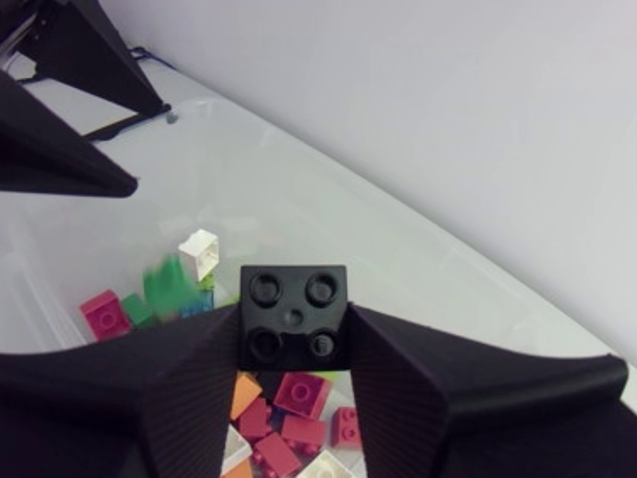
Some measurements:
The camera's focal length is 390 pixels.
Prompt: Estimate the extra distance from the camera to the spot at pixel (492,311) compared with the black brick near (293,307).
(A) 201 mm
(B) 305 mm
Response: B

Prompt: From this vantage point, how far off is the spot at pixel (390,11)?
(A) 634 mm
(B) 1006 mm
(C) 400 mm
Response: C

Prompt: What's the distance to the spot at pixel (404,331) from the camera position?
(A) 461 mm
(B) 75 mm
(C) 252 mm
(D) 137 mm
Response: B

